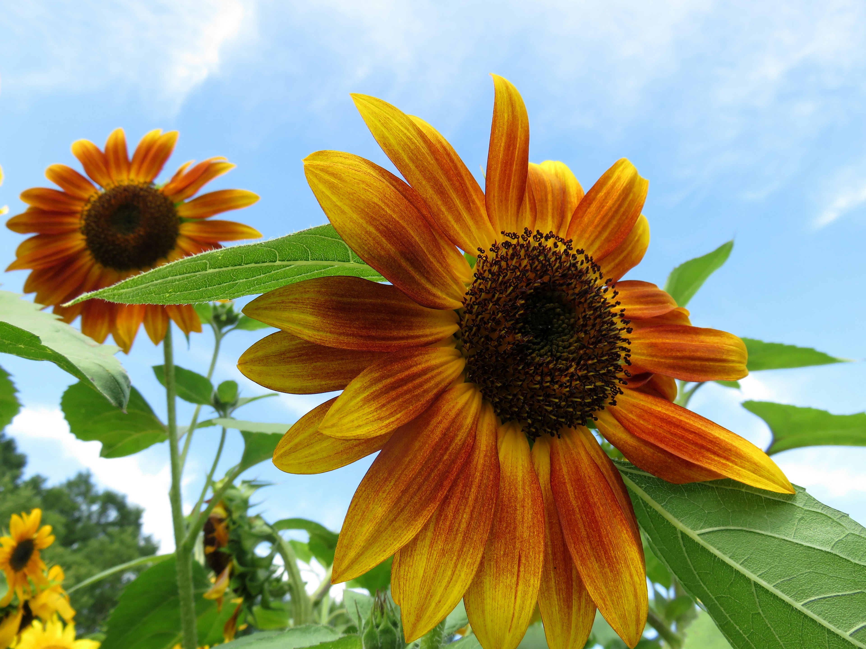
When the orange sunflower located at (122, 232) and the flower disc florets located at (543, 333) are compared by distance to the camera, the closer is the flower disc florets.
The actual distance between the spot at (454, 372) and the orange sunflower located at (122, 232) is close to 39.6 cm.
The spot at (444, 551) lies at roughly 22.1 cm from the camera.
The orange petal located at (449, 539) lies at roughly 22.2 cm from the camera.
